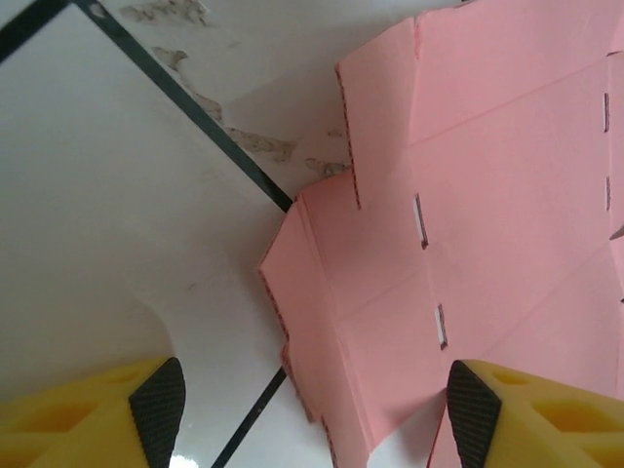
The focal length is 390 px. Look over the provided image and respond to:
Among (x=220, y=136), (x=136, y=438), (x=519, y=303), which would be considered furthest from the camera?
(x=519, y=303)

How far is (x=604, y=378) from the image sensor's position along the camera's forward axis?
249 millimetres

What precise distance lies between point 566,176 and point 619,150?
0.059 m

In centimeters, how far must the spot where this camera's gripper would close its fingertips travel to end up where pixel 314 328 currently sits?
2.3

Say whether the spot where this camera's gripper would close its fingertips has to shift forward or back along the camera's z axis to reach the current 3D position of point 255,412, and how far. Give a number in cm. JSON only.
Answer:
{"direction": "forward", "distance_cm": 1.8}

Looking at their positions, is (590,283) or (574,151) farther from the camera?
(590,283)

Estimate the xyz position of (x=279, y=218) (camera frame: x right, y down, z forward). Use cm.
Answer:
(-0.9, -0.5, 10.7)

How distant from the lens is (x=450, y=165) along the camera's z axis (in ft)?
0.462

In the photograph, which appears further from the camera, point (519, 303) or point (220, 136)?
point (519, 303)

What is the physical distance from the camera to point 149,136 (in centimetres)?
8.6

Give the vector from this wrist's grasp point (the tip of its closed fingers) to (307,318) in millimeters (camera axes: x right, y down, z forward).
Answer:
(-2, -10, 20)

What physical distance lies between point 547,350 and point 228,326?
18.1 cm

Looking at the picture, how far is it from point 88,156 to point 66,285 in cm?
2.8

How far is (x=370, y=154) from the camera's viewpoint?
0.324ft

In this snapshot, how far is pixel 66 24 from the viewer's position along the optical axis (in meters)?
0.075

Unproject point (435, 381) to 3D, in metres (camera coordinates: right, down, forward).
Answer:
(0.050, 0.058, 0.153)

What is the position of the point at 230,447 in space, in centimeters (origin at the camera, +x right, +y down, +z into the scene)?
(-2.3, 6.0, 10.9)

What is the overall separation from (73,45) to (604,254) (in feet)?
0.887

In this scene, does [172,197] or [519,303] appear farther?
[519,303]

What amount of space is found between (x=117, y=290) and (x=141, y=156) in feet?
0.101

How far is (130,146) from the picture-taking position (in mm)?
84

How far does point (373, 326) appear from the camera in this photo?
5.15 inches

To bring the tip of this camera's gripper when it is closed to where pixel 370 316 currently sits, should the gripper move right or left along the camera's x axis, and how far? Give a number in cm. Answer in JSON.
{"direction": "right", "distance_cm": 1.9}

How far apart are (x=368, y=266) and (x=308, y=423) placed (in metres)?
0.054

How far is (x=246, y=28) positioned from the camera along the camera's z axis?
0.310ft

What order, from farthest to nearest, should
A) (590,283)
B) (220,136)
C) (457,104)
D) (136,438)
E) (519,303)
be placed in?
(590,283), (519,303), (457,104), (220,136), (136,438)

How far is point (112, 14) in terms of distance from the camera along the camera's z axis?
0.079 meters
